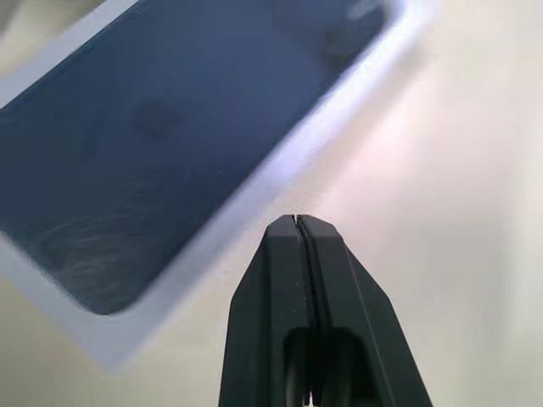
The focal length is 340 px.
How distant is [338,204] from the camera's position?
14.5 centimetres

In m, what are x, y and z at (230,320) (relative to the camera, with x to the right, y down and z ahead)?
(-0.007, 0.023, 0.065)

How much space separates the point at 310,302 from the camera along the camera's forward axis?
0.065 metres

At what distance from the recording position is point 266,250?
0.241ft

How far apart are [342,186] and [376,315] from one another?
8.9 cm

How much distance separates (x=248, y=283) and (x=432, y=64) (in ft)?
0.507

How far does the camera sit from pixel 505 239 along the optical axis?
153 mm

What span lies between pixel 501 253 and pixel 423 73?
3.65 inches

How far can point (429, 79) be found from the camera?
0.537 ft

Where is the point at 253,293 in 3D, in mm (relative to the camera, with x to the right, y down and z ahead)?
(-3, 18, 66)

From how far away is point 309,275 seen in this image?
0.070 meters

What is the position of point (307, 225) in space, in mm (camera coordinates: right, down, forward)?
(10, 6, 84)

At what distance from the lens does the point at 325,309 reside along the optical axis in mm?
61

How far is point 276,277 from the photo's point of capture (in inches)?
2.58

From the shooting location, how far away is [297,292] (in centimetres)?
6.3
